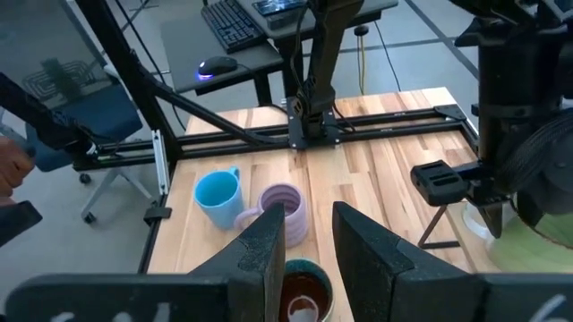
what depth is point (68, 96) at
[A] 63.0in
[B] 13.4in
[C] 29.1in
A
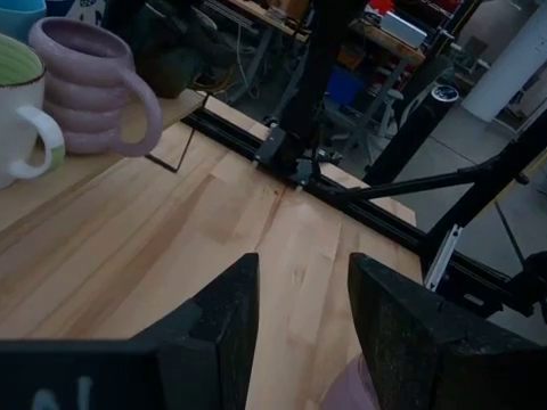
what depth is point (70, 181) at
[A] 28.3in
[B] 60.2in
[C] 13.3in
C
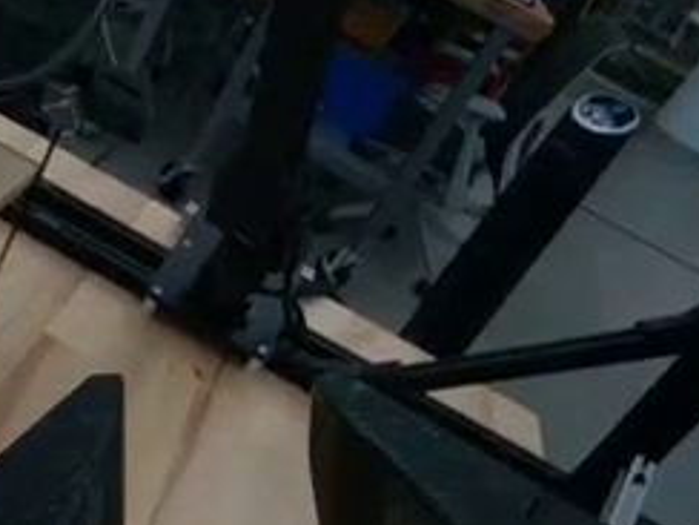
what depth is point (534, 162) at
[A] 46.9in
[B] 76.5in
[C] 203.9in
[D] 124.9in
B
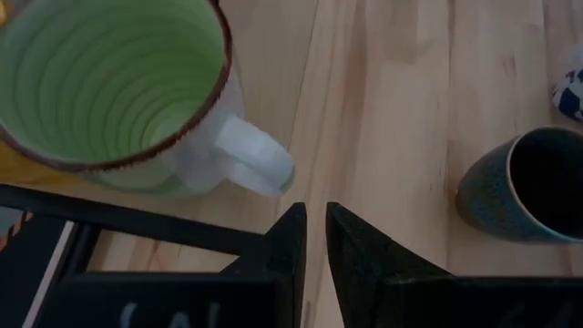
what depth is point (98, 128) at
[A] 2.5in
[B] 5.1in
B
